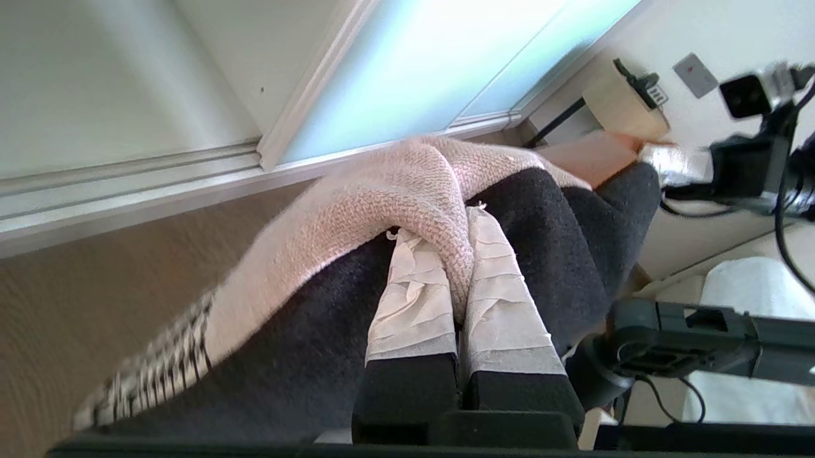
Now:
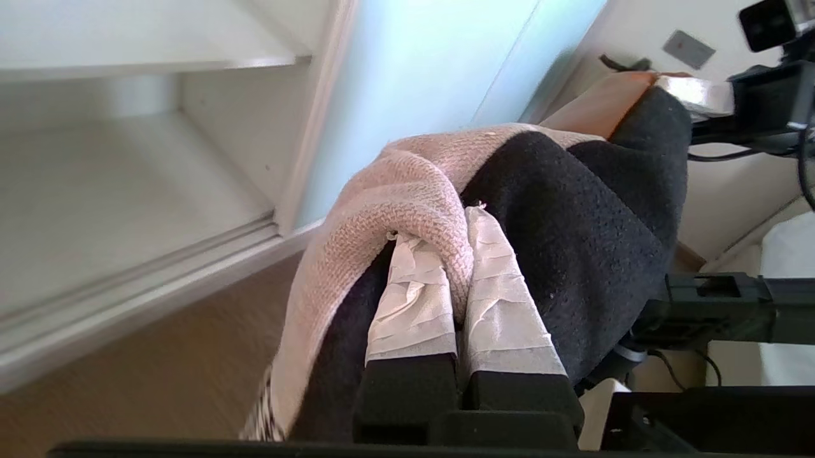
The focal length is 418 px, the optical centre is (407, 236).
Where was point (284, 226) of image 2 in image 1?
[268, 159]
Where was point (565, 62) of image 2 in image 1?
[579, 54]
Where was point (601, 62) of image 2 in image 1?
[614, 65]
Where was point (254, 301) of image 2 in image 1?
[219, 233]
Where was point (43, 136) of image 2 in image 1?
out of view
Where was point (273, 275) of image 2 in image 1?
[245, 209]
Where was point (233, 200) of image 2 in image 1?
[213, 117]
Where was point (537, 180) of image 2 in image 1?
moved
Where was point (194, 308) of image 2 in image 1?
[152, 227]
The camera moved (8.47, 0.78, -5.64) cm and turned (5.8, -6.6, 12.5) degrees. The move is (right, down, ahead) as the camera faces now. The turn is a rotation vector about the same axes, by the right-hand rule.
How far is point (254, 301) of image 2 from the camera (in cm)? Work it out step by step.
Match in image 1: (219, 233)
Lens distortion: small
Without the rotation = (219, 233) rotated by (-5.8, 6.6, -12.5) degrees = (281, 309)
Shift in x = 281 - 254 = 27 px
Pixels from centre = 281 - 407 = -126 px
Depth = (focal length * move right - pixels from centre * move ahead) / shift = (418 * 8.47 - (-126) * (-5.64)) / 27 = (3540.46 - 710.64) / 27 = 2829.82 / 27 = 104.8 cm
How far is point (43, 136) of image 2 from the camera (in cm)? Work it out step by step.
Match in image 1: out of view, so can't triangulate
Estimated depth ~ 98.5 cm
